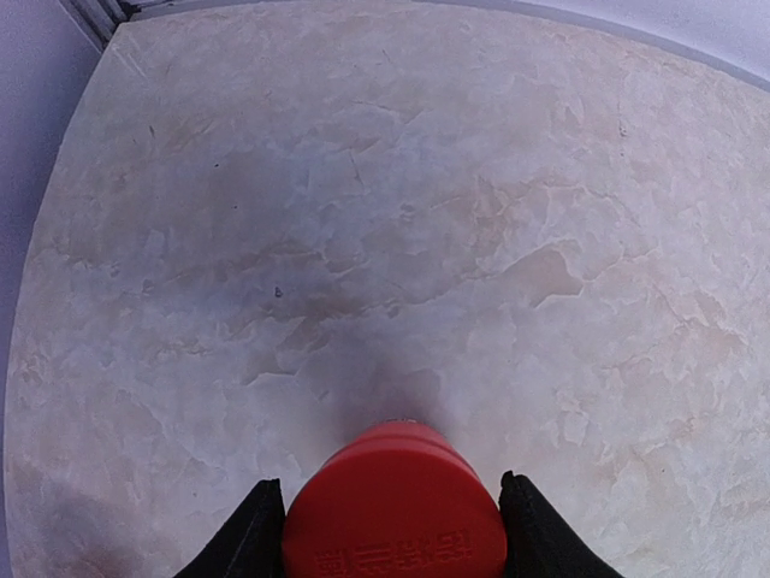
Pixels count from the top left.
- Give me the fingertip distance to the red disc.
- The fingertips are 0.022 metres from the red disc.
